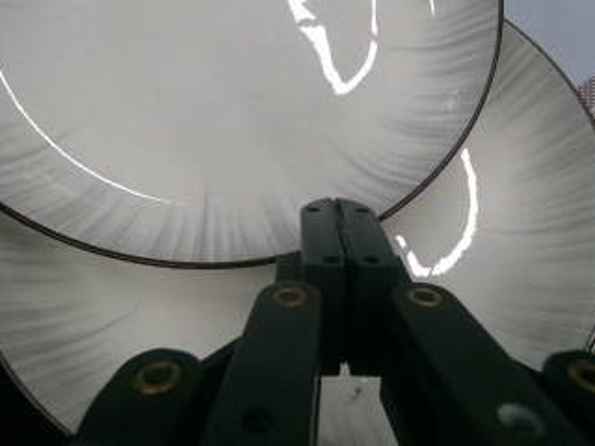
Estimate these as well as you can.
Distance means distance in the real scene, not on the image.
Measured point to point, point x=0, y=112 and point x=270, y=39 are 4.6 in apart.
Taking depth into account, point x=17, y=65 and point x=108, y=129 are 1.7 in apart.
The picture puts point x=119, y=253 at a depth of 5.3 in.
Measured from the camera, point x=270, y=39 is 7.6 in away.
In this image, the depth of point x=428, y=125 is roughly 6.4 in.
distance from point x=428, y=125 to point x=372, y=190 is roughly 1.4 in
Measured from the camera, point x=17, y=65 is 6.6 in away.
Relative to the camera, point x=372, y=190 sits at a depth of 6.1 in.
